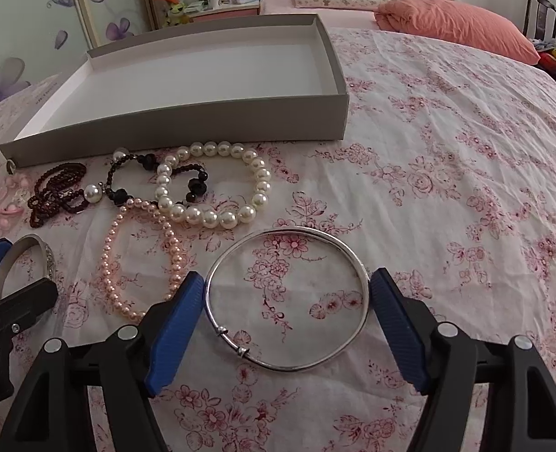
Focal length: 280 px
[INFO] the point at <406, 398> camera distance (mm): 93
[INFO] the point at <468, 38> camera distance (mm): 726
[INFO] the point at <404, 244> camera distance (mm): 133
